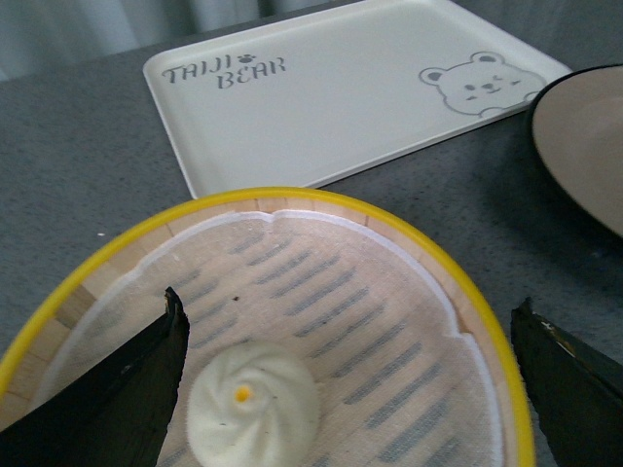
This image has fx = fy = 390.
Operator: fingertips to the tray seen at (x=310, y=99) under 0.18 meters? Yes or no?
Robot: No.
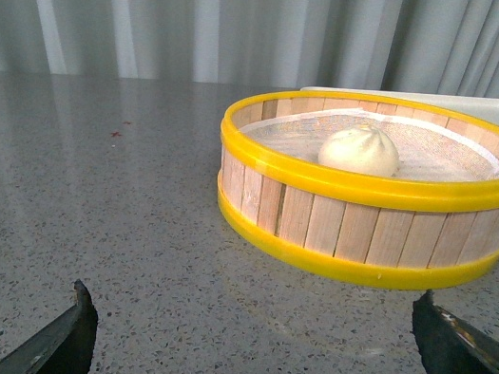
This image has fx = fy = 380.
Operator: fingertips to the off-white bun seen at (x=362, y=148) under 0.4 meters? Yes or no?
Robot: Yes.
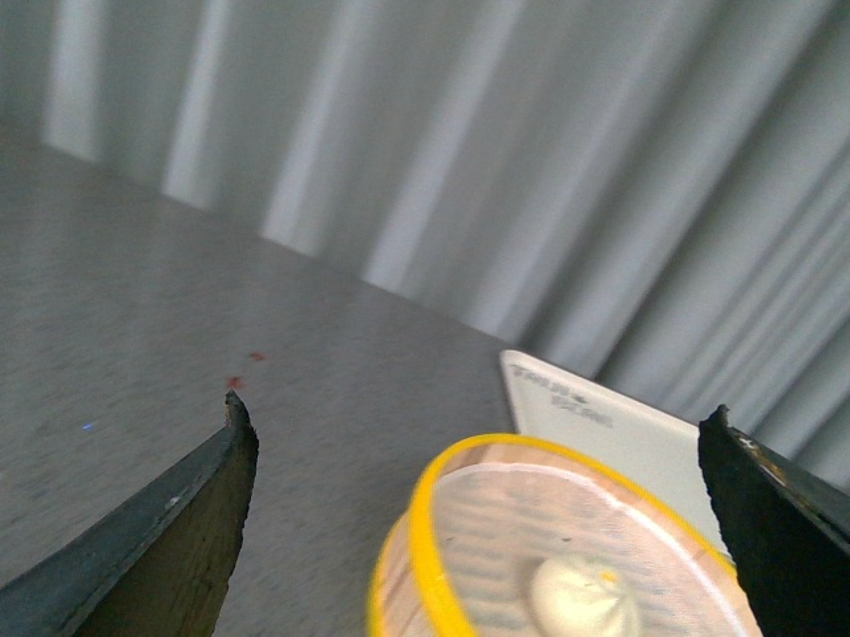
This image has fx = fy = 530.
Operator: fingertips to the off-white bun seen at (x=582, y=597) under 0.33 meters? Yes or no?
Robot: Yes.
